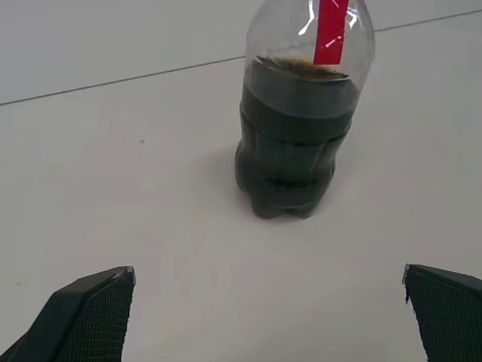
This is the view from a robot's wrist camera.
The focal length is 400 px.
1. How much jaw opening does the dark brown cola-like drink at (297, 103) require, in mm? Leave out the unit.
51
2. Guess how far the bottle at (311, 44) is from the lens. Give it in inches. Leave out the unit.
6.6
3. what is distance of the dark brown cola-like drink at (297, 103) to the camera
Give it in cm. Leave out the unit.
18.1
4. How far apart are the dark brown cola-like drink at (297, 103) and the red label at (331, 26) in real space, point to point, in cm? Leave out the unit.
3.4
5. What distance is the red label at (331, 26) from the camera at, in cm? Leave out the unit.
16.2
